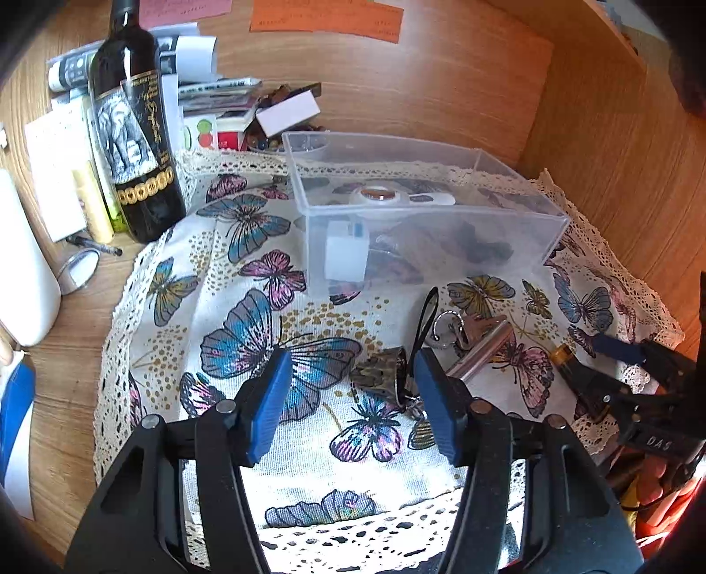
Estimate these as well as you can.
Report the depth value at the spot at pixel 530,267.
That's 24.7 cm.
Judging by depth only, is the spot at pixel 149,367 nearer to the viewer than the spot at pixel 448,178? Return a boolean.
true
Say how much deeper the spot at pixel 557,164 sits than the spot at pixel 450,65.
It's 5.4 cm deeper.
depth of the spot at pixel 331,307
Estimated at 18.3 cm.
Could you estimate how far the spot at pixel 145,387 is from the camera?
Maybe 11.5 cm.
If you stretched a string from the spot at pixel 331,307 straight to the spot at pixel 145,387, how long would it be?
Just about 13.4 cm.
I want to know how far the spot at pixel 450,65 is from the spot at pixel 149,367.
51.3 cm or so.
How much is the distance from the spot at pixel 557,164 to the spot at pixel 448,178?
Best guess: 24.0 cm.
